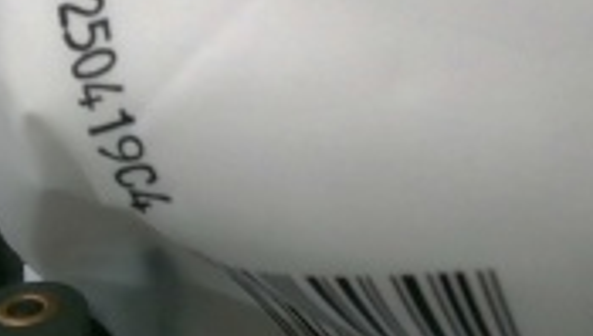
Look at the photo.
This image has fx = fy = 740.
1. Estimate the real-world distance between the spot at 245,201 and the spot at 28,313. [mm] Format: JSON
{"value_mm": 26}
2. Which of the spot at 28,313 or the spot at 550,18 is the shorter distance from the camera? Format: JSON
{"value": "spot at 550,18"}
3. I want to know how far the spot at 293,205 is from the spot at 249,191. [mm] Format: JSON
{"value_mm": 4}
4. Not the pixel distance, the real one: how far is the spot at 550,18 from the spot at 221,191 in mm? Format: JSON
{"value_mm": 34}
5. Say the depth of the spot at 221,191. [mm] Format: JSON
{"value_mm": 69}
